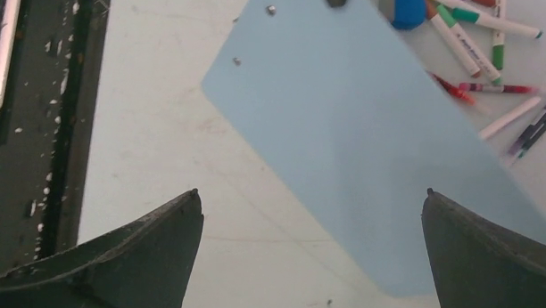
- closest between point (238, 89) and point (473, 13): Point (238, 89).
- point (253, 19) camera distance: 0.29 m.
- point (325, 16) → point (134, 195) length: 0.25 m.
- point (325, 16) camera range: 0.25 m.
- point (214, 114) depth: 0.41 m.
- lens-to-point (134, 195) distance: 0.39 m.
